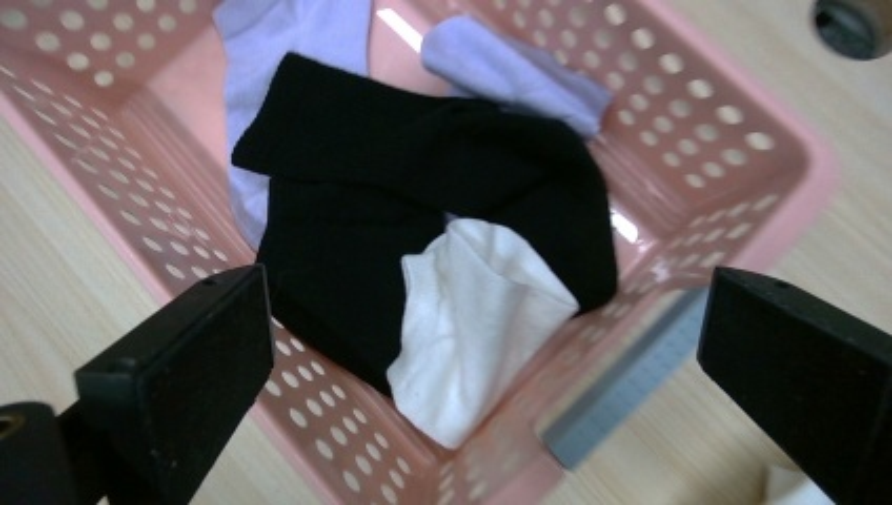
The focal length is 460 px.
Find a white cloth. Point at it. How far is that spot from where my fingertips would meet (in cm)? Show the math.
Where the fingertips would meet: pixel (481, 278), depth ≈ 11.2 cm
White cloth: pixel (491, 301), depth ≈ 18.8 cm
Ahead = object depth − fingertip depth = 18.8 − 11.2 = 7.6 cm
Right of the fingertips ≈ 1.0 cm
Down from the fingertips ≈ 1.4 cm
Straight-line distance = √(ahead² + right² + down²) = √(7.6² + 1.0² + 1.4²) = 7.8 cm
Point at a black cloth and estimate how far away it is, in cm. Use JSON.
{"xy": [379, 156], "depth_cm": 21.7}
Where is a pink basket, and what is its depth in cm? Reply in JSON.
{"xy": [720, 171], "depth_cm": 20.0}
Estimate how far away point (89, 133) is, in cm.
21.0
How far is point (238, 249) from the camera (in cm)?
24.3
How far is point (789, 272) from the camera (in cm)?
23.2
